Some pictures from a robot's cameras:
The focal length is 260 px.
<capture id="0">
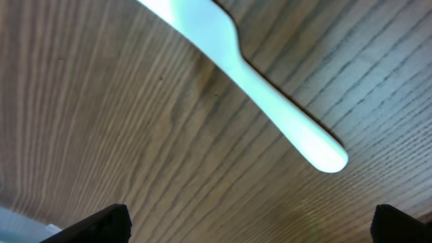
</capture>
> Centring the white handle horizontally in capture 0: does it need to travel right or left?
Left.
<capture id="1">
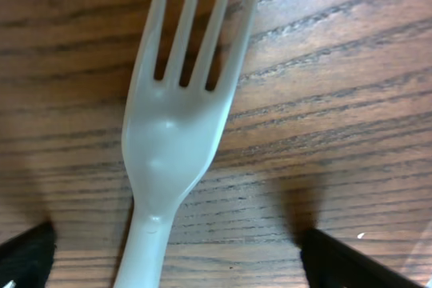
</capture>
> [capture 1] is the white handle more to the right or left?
Left.
